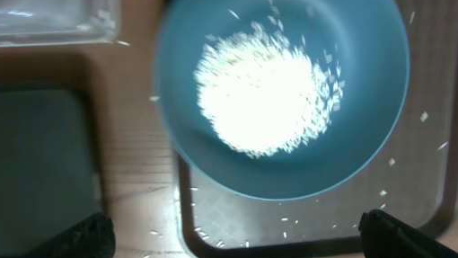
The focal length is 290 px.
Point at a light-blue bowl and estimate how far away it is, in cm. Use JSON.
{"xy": [334, 1], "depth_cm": 25.3}
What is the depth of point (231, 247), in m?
0.303
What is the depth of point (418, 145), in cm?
30.5
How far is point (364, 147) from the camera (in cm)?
26.1
